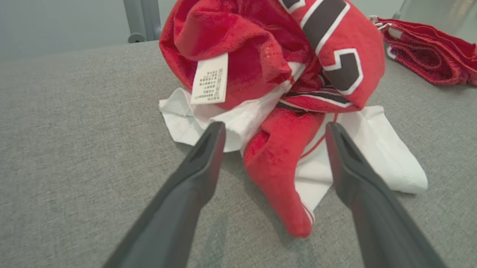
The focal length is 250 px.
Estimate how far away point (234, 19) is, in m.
0.147
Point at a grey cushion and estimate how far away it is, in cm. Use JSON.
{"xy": [62, 154], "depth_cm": 15.5}
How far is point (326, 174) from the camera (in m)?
0.168
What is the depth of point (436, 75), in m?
0.308
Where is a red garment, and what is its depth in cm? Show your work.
Location: (448, 60)
Edge pixels: (425, 79), (444, 33)
Span in pixels = √((444 − 425)² + (79 − 33)²) = 50 px
Physical span ≈ 5.8 cm
Depth = focal length × physical span / span in pixels = 250 × 5.8 / 50 = 29.0 cm
